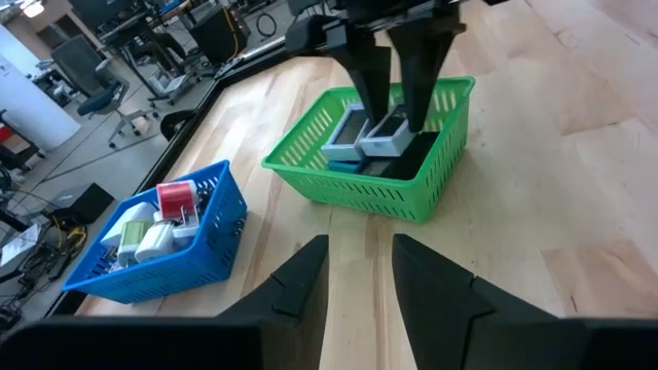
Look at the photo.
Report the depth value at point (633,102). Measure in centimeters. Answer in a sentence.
The z-distance from the camera to point (633,102) is 23 centimeters.

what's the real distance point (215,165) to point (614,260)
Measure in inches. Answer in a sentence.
Point (215,165) and point (614,260) are 12 inches apart.

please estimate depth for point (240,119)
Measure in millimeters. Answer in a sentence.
The z-distance from the camera to point (240,119) is 541 millimeters.

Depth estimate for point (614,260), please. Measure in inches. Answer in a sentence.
From where the picture was taken, point (614,260) is about 7 inches away.

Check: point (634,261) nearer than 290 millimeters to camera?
Yes

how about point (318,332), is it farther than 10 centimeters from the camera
No

